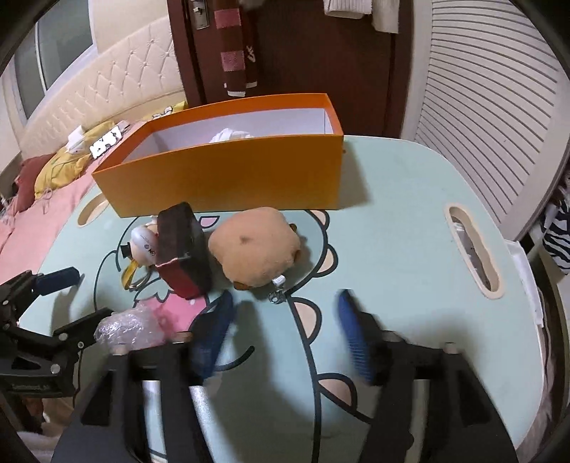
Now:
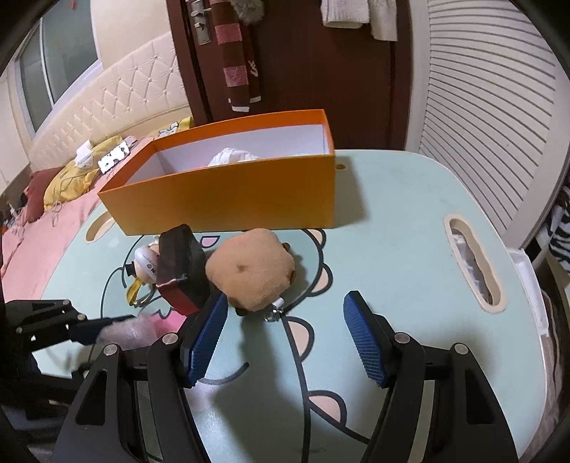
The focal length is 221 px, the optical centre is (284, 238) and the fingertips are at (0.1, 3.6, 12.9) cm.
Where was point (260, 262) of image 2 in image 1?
[266, 240]
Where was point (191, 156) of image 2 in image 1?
[189, 136]
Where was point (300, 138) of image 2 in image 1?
[302, 121]
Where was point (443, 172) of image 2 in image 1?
[444, 162]
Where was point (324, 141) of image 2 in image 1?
[325, 124]
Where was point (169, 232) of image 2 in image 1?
[168, 210]
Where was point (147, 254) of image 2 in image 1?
[145, 234]
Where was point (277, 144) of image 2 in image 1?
[278, 125]
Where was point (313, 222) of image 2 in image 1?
[316, 203]
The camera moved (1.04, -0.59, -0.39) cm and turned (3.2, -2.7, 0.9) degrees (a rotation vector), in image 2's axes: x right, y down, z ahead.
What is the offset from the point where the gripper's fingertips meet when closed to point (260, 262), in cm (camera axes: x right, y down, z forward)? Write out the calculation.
In image 1: (266, 240)
Lens distortion: small
Without the rotation = (266, 240) rotated by (-3.2, 2.7, -0.9) degrees = (277, 253)
Parallax in x = 277 - 260 = 17 px
Pixels from centre = 277 - 284 = -7 px
Depth = (focal length * move right - pixels from centre * move ahead) / parallax = (221 * 1.04 - (-7) * (-0.39)) / 17 = (229.84 - 2.73) / 17 = 227.11 / 17 = 13.4 cm
Right of the camera = (x - centre x) * depth / focal length = (260 - 284) * 13.4 / 221 = -1.5 cm
Down from the camera = (y - centre y) * depth / focal length = (262 - 238) * 13.4 / 221 = 1.5 cm
From the fingertips = (right, down, depth) - fingertips = (-1.5, 1.5, 13.4) - (0.1, 3.6, 12.9) = (-1.6, -2.1, 0.5) cm
Would closing now pinch that exact spot? no
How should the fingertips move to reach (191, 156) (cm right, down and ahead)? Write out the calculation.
In image 1: (189, 136)
Lens distortion: too large to triangulate
Estimated depth ≈ 26.8 cm
Right of the camera ≈ -12.6 cm
Down from the camera ≈ -11.3 cm
From the fingertips = (right, down, depth) - fingertips = (-12.6, -11.3, 26.8) - (0.1, 3.6, 12.9) = (-12.7, -14.9, 13.9) cm
Would closing now pinch that exact spot? no
